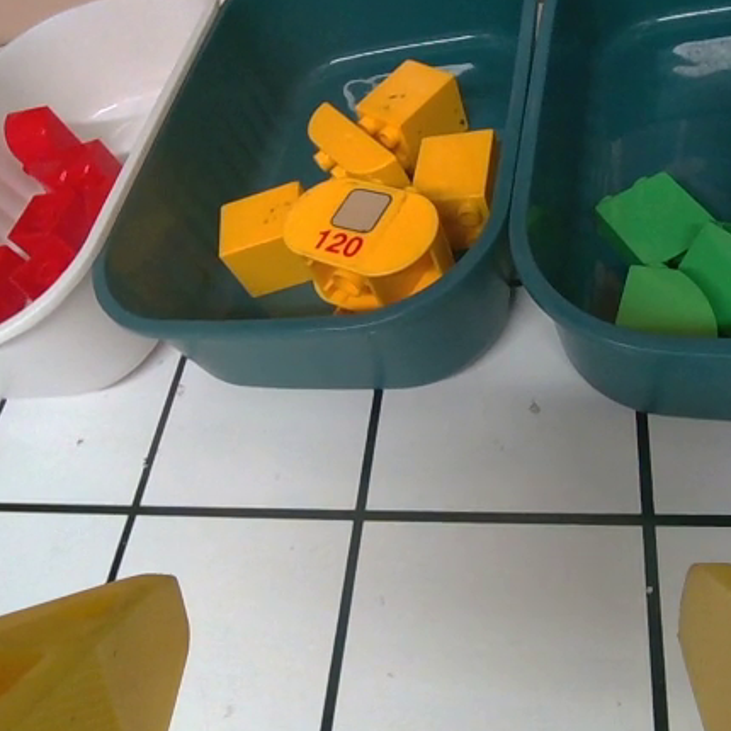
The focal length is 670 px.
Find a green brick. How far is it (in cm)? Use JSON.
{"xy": [662, 301], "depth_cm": 21.3}
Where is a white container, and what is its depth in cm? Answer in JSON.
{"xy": [106, 62], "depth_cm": 41.2}
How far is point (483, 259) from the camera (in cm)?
20.8
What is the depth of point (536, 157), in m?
0.222
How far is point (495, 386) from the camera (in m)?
0.256
